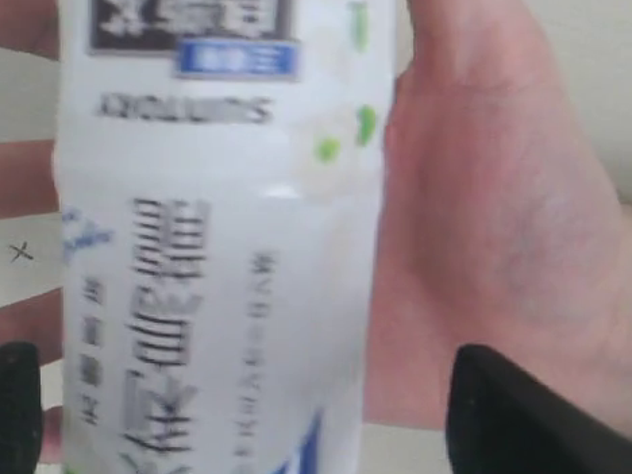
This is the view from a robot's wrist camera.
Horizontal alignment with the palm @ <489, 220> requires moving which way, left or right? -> right
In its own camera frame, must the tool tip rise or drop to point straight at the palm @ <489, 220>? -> up
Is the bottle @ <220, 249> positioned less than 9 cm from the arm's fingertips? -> Yes.
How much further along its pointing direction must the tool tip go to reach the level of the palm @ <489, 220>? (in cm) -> 1.8
